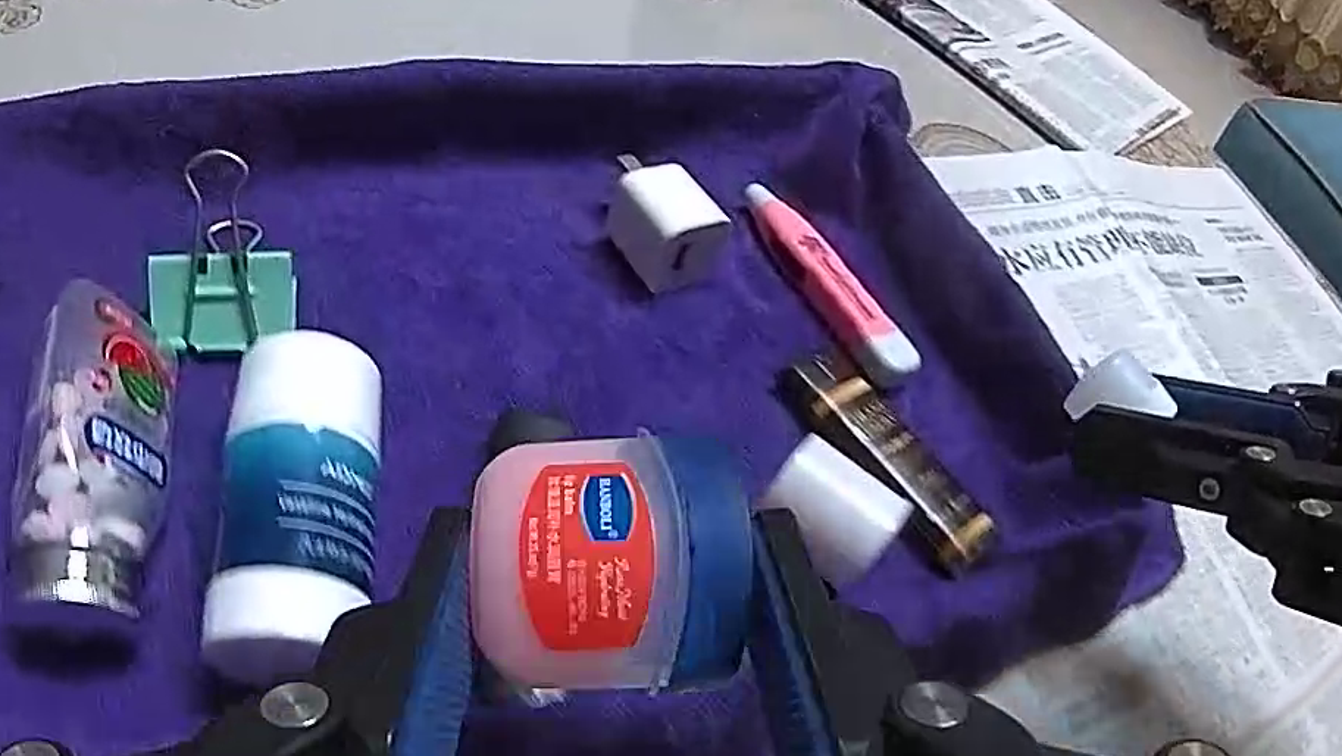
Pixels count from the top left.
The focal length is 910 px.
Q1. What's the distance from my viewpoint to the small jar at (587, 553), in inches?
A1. 4.1 in

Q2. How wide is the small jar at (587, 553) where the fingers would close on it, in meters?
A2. 0.034 m

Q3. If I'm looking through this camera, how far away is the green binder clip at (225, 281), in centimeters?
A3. 22.7 cm

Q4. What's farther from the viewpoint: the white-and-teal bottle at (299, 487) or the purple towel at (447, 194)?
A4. the purple towel

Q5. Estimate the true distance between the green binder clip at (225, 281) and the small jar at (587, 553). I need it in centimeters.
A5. 16.3 cm

